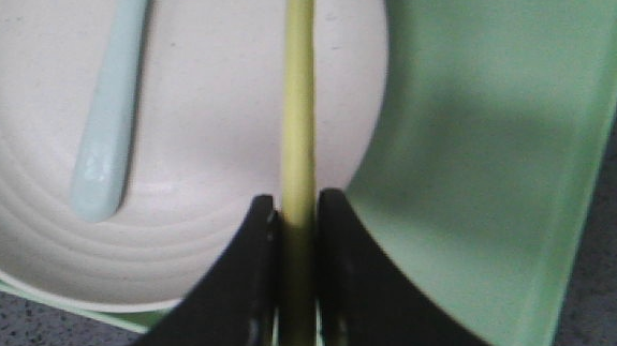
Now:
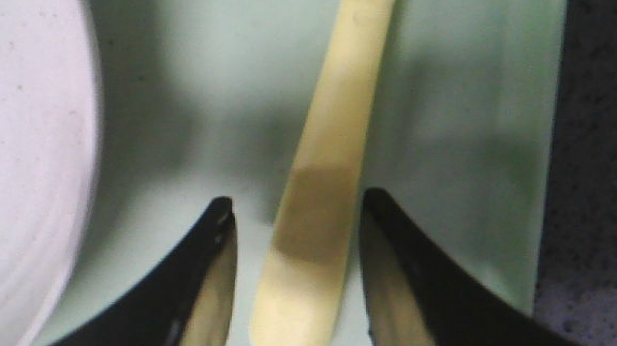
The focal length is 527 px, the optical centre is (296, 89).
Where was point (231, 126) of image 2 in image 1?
[410, 150]
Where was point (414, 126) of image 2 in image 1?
[519, 174]
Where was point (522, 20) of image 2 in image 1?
[589, 128]
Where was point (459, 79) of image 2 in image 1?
[549, 153]
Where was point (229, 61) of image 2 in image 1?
[419, 111]
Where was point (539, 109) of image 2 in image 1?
[591, 178]
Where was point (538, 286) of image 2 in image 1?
[570, 286]
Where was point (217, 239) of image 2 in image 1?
on the gripper
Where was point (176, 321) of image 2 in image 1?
on the gripper
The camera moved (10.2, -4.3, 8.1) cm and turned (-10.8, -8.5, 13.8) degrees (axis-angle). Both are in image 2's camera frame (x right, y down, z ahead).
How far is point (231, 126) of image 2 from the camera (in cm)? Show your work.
In image 1: (410, 150)
Lens distortion: small
Without the rotation = (410, 150) rotated by (10.8, 8.5, -13.8) degrees = (495, 12)
Parallax in x = 495 - 231 = 264 px
Pixels from centre = 495 - 296 = 199 px
Depth = (focal length * move right - pixels from centre * move ahead) / parallax = (527 * 10.2 - 199 * 8.1) / 264 = (5375.4 - 1611.9) / 264 = 3763.5 / 264 = 14.3 cm
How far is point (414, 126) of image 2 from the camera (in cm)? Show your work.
In image 1: (519, 174)
Lens distortion: small
Without the rotation = (519, 174) rotated by (10.8, 8.5, -13.8) degrees = (620, 8)
Parallax in x = 620 - 414 = 206 px
Pixels from centre = 620 - 296 = 324 px
Depth = (focal length * move right - pixels from centre * move ahead) / parallax = (527 * 10.2 - 324 * 8.1) / 206 = (5375.4 - 2624.4) / 206 = 2751 / 206 = 13.4 cm
